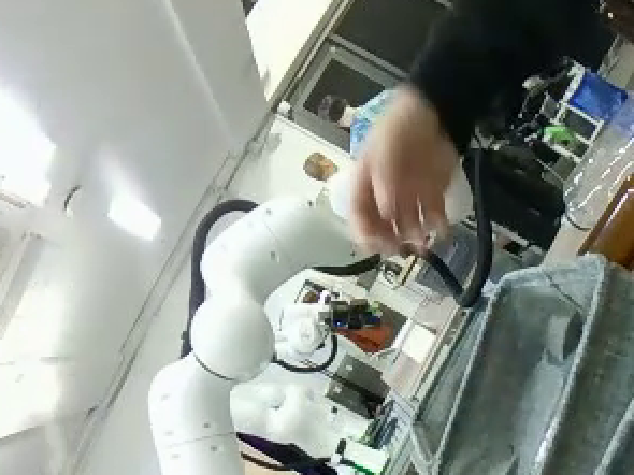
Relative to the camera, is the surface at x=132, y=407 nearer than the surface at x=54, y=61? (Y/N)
N
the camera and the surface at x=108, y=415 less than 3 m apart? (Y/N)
N
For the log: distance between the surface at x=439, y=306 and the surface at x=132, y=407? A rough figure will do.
3.9 m
